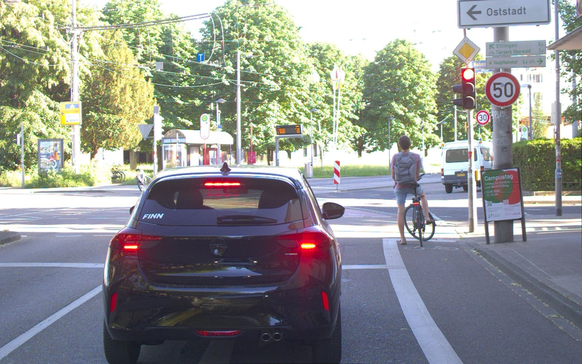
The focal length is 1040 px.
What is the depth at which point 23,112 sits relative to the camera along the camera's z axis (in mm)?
59662

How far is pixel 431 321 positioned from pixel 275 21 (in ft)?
218

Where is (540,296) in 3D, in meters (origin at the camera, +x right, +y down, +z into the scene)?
(2.74, 1.28, 11.33)

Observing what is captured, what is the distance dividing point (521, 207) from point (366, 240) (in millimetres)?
12513

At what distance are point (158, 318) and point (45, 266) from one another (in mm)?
7712

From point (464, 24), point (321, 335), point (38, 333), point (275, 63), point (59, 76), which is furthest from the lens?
point (275, 63)

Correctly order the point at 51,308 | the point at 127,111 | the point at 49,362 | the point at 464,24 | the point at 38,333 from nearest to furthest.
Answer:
the point at 49,362
the point at 38,333
the point at 51,308
the point at 464,24
the point at 127,111

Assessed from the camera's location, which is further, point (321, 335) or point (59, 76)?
point (59, 76)

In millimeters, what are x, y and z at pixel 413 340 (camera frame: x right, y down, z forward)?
(1045, 1361, 8764)

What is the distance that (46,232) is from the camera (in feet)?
67.3

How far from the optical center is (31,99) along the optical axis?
6189 cm

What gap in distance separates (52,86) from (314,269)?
181ft

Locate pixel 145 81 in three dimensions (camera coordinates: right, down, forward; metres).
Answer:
(-8.76, -5.87, 63.55)

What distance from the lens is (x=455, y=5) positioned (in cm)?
1747

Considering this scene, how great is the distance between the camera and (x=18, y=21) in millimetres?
58910

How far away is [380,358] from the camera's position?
8.09 m

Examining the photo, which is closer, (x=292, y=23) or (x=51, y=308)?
(x=51, y=308)

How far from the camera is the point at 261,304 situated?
22.6 ft

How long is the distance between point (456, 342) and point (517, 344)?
495 millimetres

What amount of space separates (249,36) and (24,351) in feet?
217

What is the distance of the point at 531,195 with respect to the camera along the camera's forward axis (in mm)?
37080

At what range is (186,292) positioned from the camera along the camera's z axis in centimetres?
694

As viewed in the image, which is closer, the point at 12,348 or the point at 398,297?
the point at 12,348
